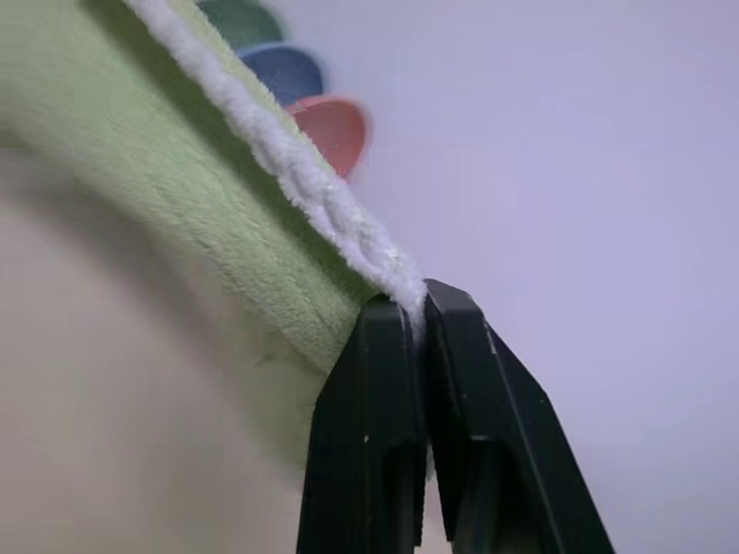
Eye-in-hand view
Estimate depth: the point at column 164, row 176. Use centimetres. 9.0 centimetres
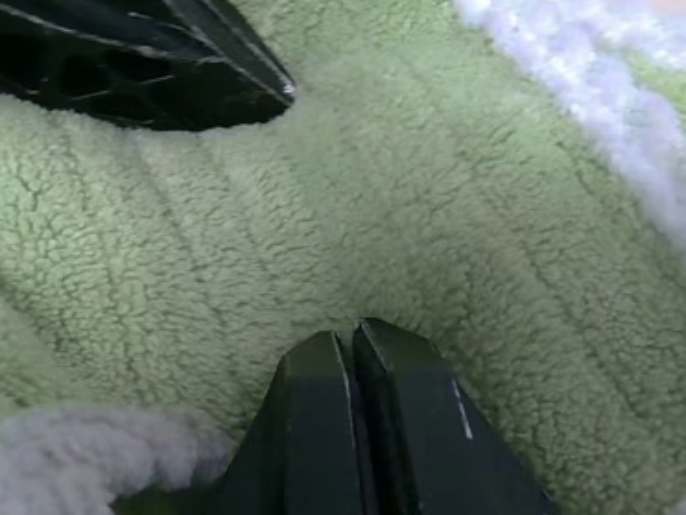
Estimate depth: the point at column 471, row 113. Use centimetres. 11.2 centimetres
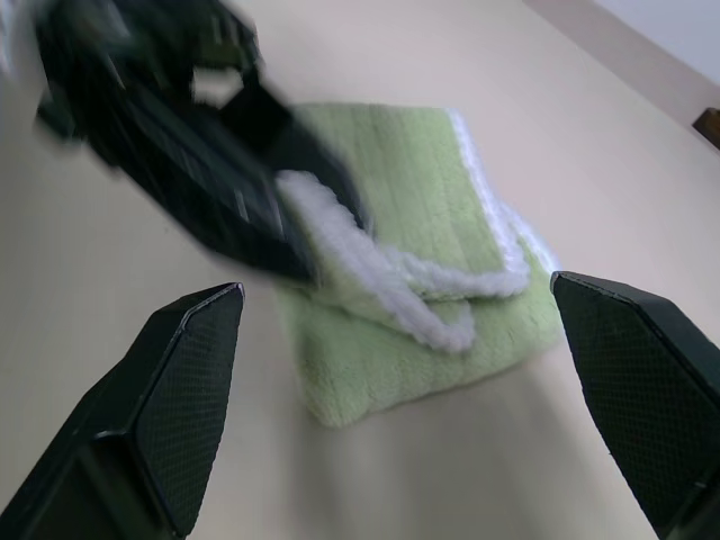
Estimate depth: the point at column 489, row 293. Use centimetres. 19.2 centimetres
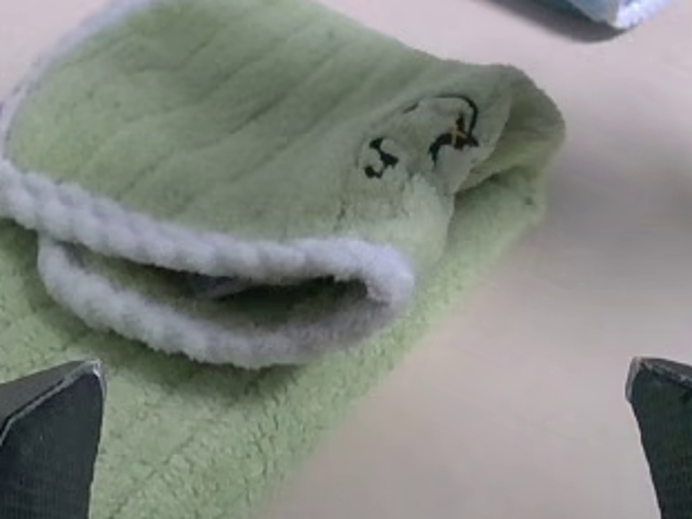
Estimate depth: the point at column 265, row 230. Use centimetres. 18.0 centimetres
